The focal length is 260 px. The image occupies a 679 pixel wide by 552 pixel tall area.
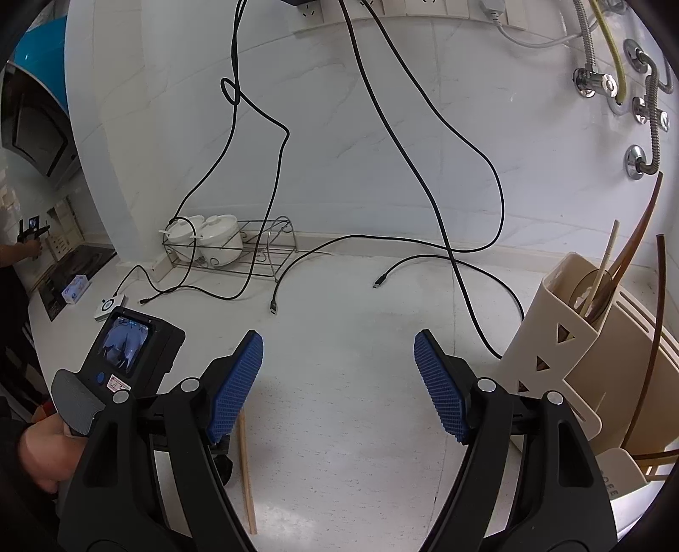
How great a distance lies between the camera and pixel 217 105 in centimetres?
37.6

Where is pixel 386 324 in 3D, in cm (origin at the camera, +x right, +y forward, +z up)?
(6.7, 34.8, -7.7)

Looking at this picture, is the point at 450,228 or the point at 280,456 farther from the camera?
the point at 450,228

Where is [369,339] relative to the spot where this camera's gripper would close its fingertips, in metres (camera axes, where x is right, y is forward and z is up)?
(0.041, 0.202, -0.056)

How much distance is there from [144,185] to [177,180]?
0.093 metres

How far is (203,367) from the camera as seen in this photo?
313 mm

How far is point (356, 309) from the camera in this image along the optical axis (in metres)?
0.377

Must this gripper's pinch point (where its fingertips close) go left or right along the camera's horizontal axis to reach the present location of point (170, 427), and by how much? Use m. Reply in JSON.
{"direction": "left", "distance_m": 0.049}

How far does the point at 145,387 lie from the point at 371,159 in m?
0.400

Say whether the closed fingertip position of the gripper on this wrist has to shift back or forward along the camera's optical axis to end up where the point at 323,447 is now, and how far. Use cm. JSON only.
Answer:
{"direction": "forward", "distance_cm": 9.3}

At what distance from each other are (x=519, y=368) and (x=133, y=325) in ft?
1.082

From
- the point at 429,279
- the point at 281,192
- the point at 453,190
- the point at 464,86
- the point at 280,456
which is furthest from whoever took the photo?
the point at 281,192

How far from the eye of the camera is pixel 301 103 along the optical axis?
1.137 ft

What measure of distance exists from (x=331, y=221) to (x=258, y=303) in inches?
7.73

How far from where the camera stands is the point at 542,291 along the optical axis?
0.435 feet

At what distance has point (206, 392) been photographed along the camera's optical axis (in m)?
0.071

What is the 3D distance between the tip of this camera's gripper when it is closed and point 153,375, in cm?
13.8

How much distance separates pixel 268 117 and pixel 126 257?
50.7 cm

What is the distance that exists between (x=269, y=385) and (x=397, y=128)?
1.281 feet

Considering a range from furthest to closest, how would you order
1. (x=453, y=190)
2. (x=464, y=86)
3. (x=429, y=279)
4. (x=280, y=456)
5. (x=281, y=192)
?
1. (x=281, y=192)
2. (x=429, y=279)
3. (x=453, y=190)
4. (x=464, y=86)
5. (x=280, y=456)

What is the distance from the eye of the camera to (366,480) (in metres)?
0.189

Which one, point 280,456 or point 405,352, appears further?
point 405,352

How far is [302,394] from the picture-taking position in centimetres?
27.7

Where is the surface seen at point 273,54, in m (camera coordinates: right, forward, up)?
(-0.101, 0.299, 0.336)

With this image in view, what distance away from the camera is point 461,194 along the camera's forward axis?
367 millimetres

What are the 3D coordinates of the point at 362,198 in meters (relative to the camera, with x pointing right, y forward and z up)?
(0.042, 0.426, 0.118)

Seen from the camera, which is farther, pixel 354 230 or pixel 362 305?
pixel 354 230
